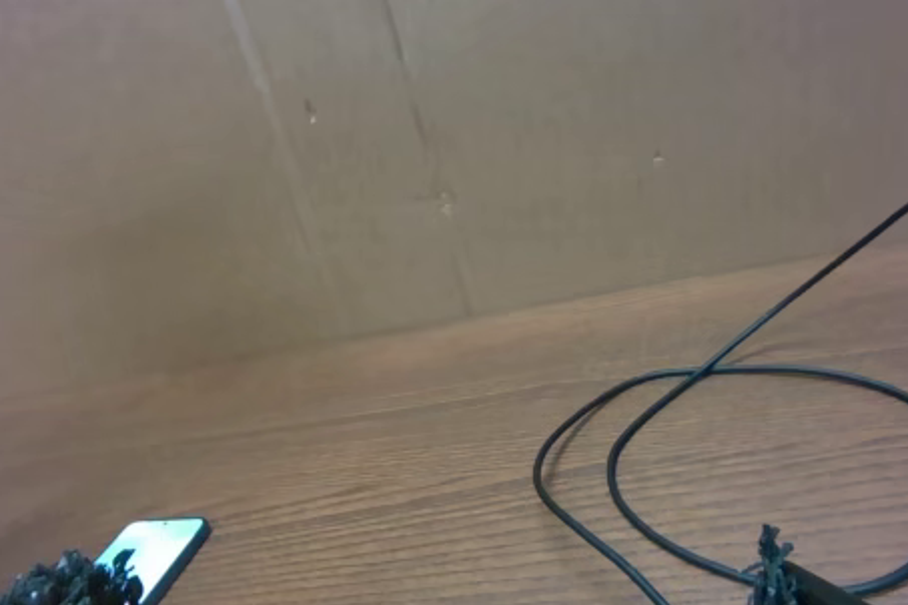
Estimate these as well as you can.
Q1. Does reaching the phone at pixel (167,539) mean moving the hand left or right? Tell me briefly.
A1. My answer: left.

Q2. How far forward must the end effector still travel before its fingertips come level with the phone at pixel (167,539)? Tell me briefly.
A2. 0.278 meters more.

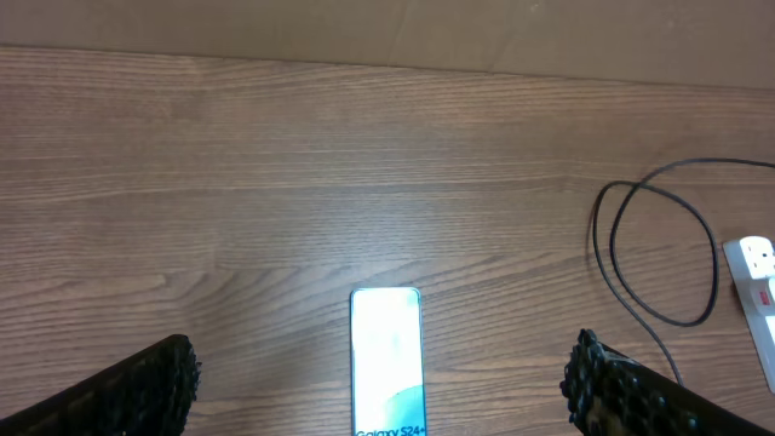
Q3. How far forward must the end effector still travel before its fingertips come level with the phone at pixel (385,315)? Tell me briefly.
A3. 0.263 meters more.

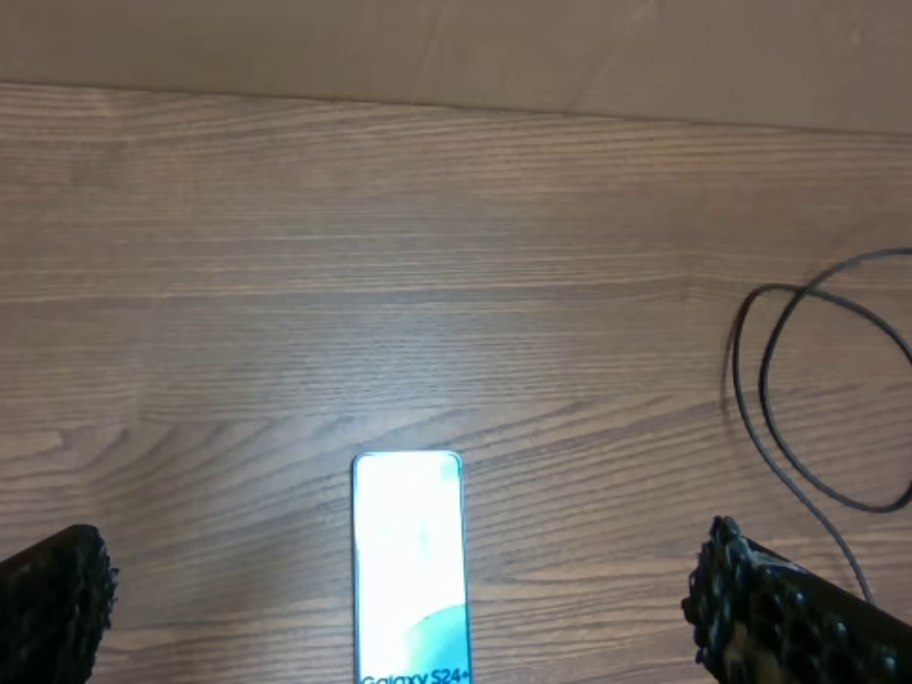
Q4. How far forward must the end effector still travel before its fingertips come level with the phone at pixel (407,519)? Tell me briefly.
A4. 0.252 meters more.

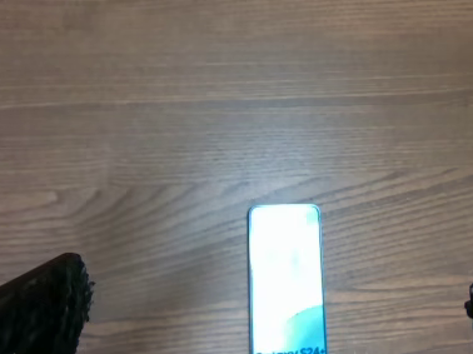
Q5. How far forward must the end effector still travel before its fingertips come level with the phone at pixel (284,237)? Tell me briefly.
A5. 0.261 meters more.

